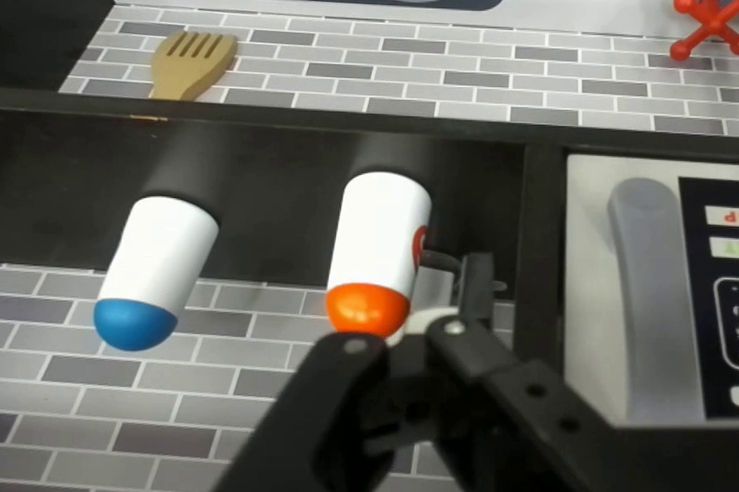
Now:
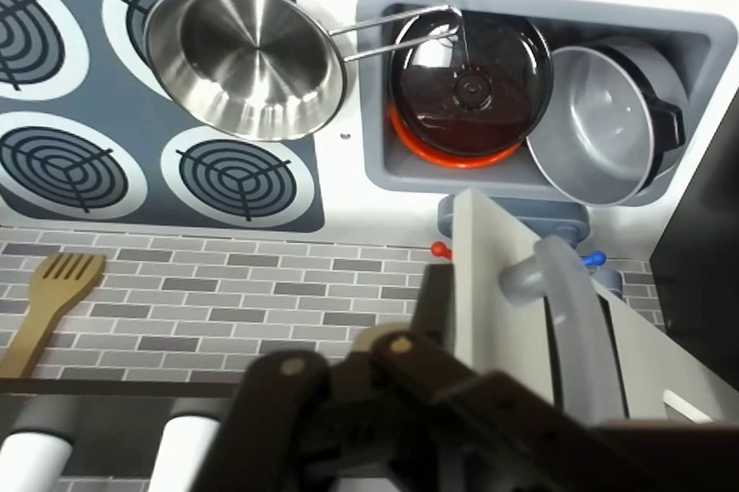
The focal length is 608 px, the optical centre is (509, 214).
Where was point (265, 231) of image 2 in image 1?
[427, 9]
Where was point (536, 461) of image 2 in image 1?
on the gripper
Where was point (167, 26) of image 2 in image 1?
out of view
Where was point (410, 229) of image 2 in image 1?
[617, 5]
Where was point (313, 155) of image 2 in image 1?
out of view
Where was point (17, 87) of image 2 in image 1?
out of view
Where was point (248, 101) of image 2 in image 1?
out of view
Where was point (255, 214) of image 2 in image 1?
out of view
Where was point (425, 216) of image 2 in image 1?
out of view
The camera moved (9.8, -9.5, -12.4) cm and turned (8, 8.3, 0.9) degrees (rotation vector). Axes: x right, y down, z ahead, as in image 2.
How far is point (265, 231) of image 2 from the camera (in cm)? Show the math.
In image 1: (427, 9)
Lens distortion: small
Without the rotation = (427, 9) rotated by (-8, -8.3, -0.9) degrees = (337, 97)
Parallax in y = 97 - 231 = -134 px
Pixels from centre = 97 - 214 = -117 px
Depth = (focal length * move down - pixels from centre * move ahead) / parallax = (608 * (-9.5) - (-117) * (-12.4)) / (-134) = (-5776 - 1450.8) / (-134) = -7226.8 / (-134) = 53.9 cm
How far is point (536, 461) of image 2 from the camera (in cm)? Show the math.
In image 1: it moves with the camera, so can't triangulate
Depth ≈ 8.0 cm
